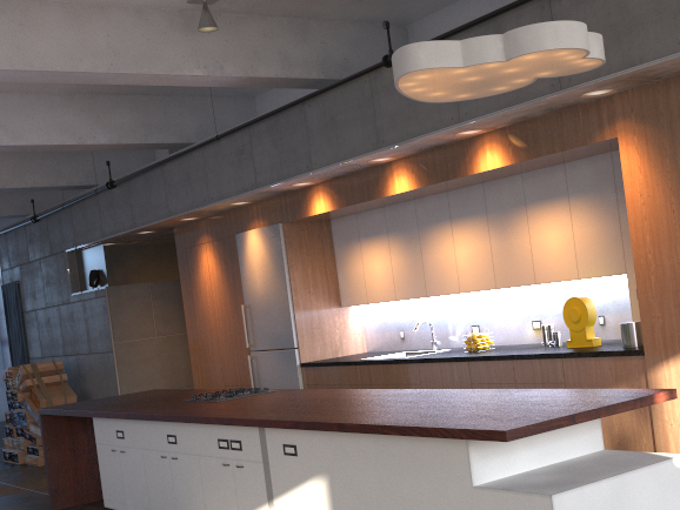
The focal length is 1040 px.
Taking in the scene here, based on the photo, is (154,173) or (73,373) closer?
(154,173)

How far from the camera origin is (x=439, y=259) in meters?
9.22

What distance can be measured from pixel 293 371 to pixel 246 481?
360 cm

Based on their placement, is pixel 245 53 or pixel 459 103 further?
pixel 245 53

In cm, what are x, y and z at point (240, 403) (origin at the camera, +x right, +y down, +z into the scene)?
(-71, 107, 759)

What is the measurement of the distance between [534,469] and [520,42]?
207cm

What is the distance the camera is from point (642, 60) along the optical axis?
19.0 ft

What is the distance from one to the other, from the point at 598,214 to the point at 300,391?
2.60 meters

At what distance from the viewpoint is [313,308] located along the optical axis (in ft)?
34.4

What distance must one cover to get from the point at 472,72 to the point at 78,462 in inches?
256

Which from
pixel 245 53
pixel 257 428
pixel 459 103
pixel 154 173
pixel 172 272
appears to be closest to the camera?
pixel 257 428

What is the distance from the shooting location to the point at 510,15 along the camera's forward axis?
671 centimetres

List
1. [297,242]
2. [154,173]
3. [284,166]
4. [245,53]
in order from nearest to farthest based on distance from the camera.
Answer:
[245,53] → [284,166] → [297,242] → [154,173]

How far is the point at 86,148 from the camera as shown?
11.0m

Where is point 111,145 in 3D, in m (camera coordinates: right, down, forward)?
(-2.30, -1.11, 10.96)

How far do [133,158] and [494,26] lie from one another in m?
8.13

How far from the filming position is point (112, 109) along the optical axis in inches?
430

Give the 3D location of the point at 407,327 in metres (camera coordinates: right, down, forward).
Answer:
(0.66, 0.70, 10.12)

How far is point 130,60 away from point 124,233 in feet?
15.8

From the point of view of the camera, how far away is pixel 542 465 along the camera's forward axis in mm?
5069

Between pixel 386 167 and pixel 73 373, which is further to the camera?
pixel 73 373

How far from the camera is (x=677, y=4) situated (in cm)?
558

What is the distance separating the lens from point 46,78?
25.8ft
